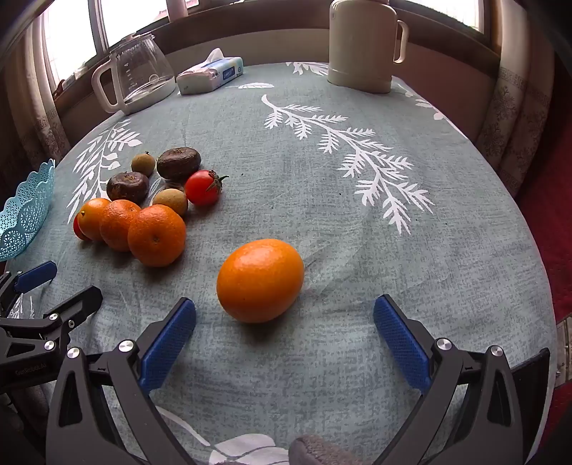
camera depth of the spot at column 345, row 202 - 15cm
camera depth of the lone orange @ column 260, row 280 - 9cm
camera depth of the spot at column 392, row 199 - 15cm
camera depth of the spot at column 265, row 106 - 26cm
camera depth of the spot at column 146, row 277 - 12cm
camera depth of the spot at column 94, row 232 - 13cm
